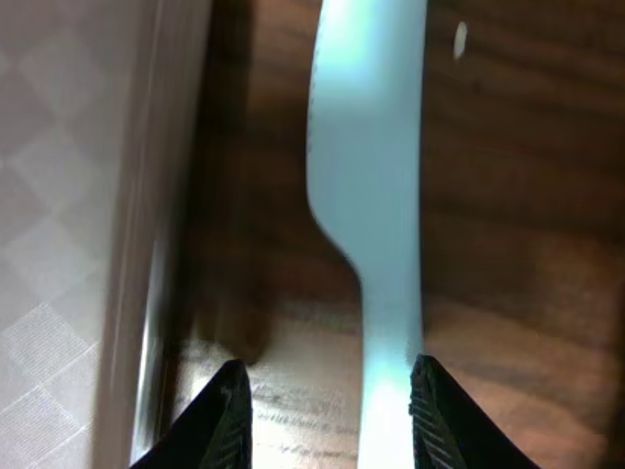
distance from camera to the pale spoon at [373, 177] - 100 mm
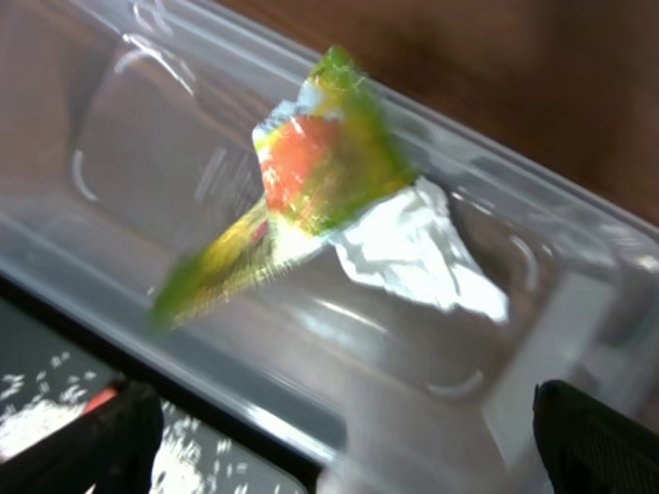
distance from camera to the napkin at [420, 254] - 238 mm
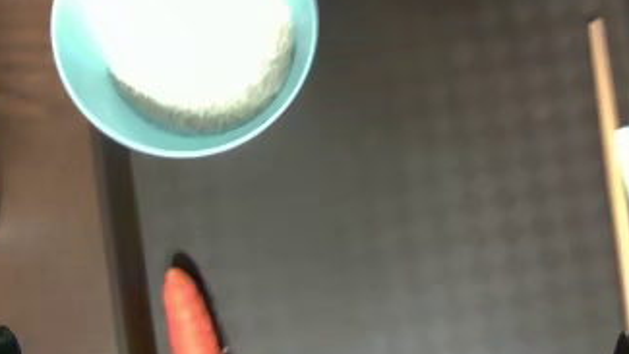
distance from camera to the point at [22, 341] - 330 mm
